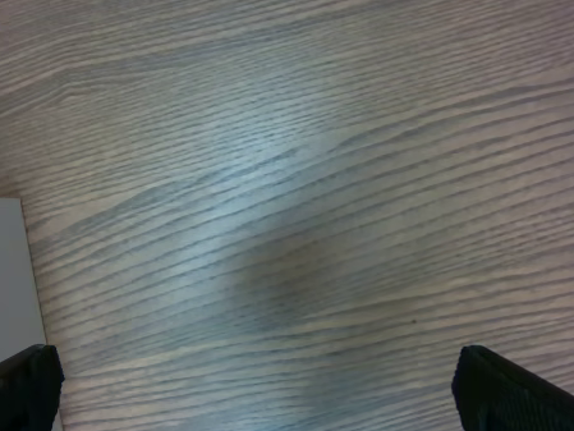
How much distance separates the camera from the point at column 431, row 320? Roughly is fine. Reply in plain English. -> It's about 307 millimeters away.
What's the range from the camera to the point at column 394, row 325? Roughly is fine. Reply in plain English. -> About 306 millimeters from the camera.
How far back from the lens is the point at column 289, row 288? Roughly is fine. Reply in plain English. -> It's roughly 303 millimeters from the lens.
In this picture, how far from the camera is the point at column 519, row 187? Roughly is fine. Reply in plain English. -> Somewhere near 308 millimeters.
